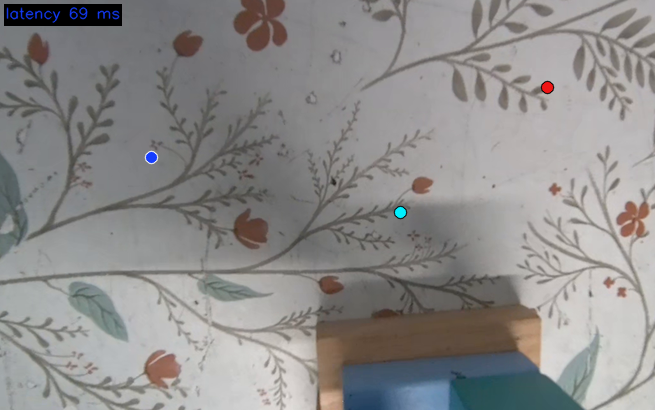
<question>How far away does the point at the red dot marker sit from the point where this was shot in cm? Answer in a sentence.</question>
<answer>It's about 14.2 cm away.</answer>
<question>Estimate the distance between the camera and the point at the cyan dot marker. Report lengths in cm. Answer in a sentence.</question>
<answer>It's about 14.4 cm away.</answer>
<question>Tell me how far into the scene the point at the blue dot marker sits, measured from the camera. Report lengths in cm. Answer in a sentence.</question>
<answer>The point at the blue dot marker sits about 14.2 cm away.</answer>
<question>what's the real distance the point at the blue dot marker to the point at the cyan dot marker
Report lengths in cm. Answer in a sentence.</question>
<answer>It comes to 8.1 cm.</answer>
